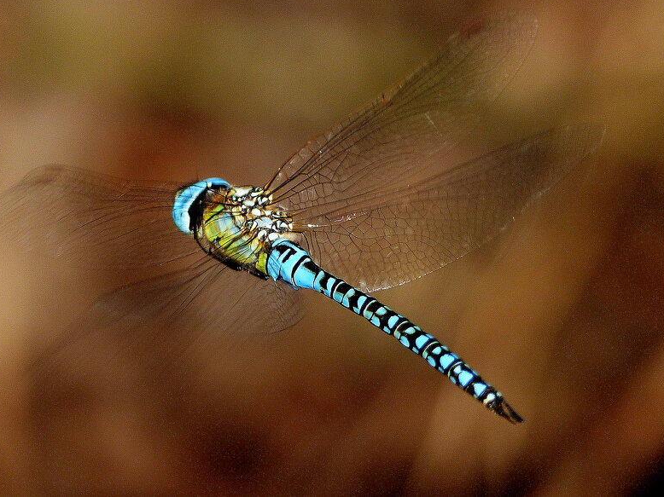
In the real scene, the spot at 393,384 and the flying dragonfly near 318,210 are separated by 1.9 in, point to point.
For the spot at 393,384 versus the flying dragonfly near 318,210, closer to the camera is the flying dragonfly near 318,210.
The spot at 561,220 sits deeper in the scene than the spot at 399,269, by 1.6 in.
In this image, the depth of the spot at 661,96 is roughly 5.5 in.
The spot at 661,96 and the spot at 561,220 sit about 1.2 in from each other.
